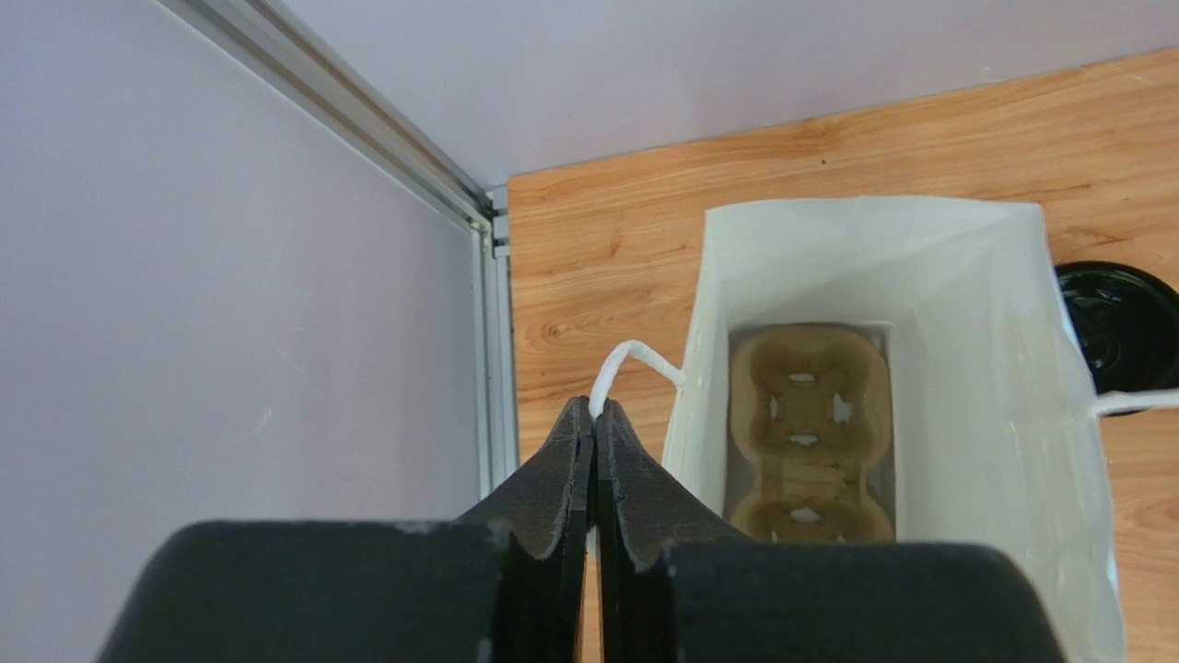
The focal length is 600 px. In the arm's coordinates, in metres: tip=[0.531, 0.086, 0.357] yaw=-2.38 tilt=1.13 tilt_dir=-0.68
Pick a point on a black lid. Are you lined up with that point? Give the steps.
Black lid: at (1119, 302)
Spot straight below the gripper: (711, 459)
Gap right in the picture: about 0.243 m
Gap up in the picture: about 0.085 m
Picture right, in the arm's axes = (cos(yaw), sin(yaw)) = (cos(-2.38), sin(-2.38)) = (-0.724, -0.690)
Picture up, in the arm's axes = (-sin(yaw), cos(yaw)) = (0.690, -0.724)
Move = gap right * picture right + gap up * picture up = 0.243 * (-0.724, -0.690) + 0.085 * (0.690, -0.724) = (-0.117, -0.229) m
New position = tip + move = (0.531, 0.086) + (-0.117, -0.229) = (0.414, -0.143) m
Length of the move = sqrt((-0.117)^2 + (-0.229)^2) = 0.257 m
Lined up (within 0.02 m)? 0.257 >= 0.02, so no
